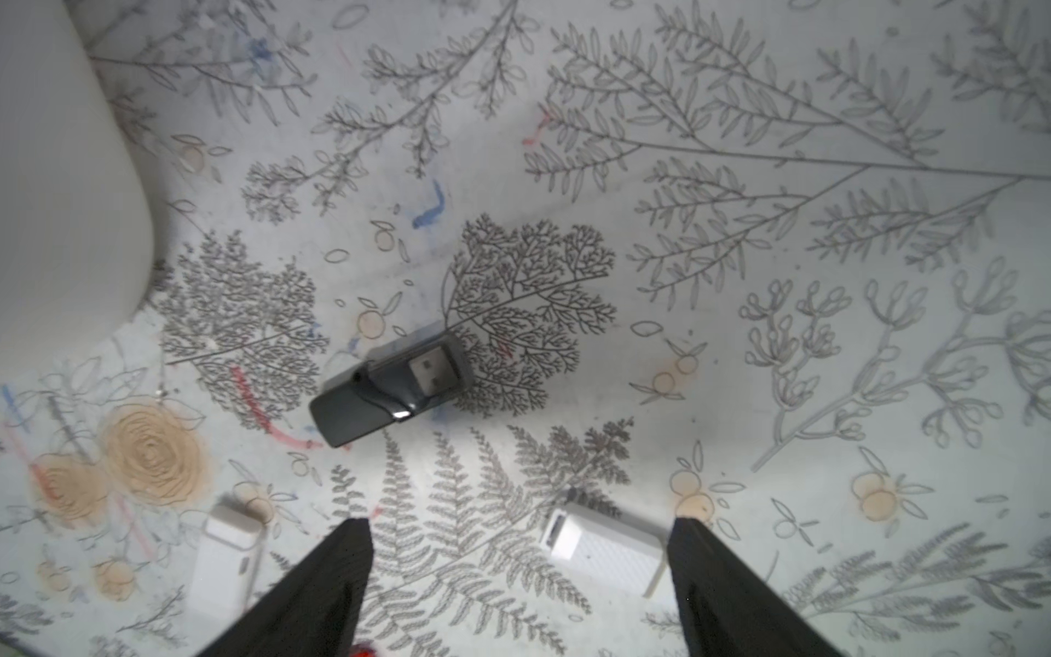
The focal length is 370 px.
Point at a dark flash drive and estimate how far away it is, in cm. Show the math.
Position in the image: (392, 389)
Endpoints: (312, 416), (465, 354)
Size in pixels = sqrt((465 - 312)**2 + (416 - 354)**2) = 165 px
True size ~ 5.4 cm
Depth = focal length * true size / size in pixels = 370 * 5.4 / 165 = 12.1 cm
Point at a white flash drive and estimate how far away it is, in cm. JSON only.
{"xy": [602, 554], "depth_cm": 12.9}
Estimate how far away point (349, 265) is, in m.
0.12
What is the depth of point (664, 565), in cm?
12.8
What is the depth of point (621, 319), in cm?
11.4
